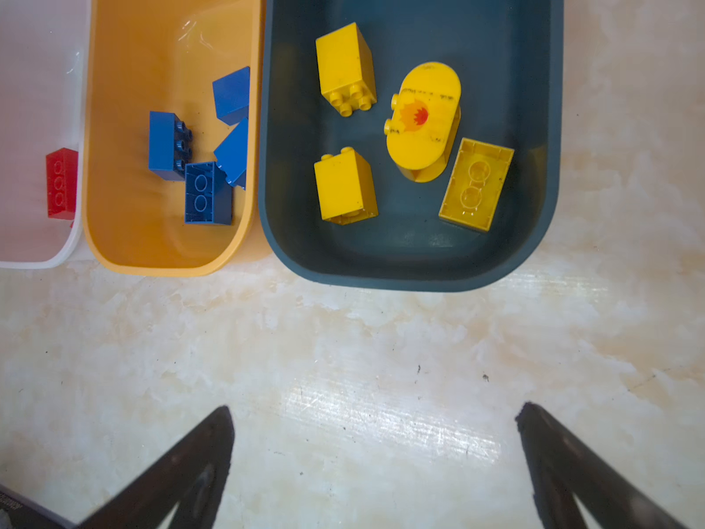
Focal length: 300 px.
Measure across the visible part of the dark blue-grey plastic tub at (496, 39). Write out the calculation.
Real size ≈ 16.4 cm
Edges: (260, 141), (560, 146)
Size in the image = √((560 − 260)² + (146 − 141)²) = 300 px
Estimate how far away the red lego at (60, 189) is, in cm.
29.6
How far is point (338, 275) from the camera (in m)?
0.17
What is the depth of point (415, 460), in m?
0.21
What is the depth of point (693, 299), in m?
0.17
